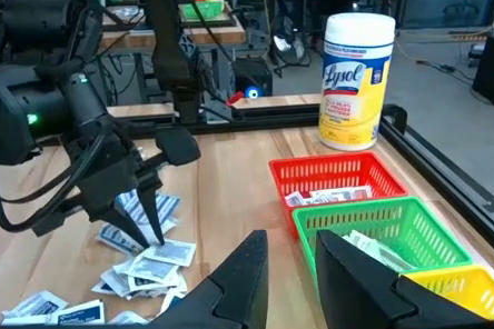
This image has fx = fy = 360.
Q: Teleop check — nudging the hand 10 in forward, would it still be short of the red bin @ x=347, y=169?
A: Yep.
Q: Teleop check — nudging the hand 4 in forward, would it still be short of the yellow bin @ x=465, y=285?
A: Yep.
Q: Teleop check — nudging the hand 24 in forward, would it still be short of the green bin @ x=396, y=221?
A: Nope.
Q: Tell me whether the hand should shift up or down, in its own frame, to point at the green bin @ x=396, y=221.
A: down
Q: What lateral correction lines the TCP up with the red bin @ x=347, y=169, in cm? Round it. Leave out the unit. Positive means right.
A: +11
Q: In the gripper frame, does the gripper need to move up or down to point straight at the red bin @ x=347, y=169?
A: down
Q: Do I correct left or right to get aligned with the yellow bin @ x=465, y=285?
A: right
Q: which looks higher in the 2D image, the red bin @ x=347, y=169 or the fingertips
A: The red bin @ x=347, y=169.
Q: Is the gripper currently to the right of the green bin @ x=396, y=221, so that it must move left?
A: Nope.
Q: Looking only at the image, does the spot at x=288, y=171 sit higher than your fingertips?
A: Yep.
